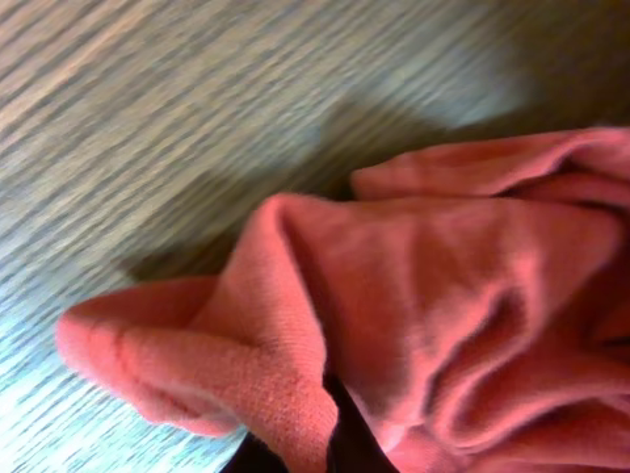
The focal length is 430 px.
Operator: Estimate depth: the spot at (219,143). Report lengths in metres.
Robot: Around 0.091 m
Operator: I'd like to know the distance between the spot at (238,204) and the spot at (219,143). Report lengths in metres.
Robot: Around 0.014 m
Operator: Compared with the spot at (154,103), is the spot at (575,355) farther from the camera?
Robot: Yes
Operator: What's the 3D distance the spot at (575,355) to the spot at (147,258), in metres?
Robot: Around 0.106 m
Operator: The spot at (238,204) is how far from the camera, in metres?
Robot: Around 0.095 m
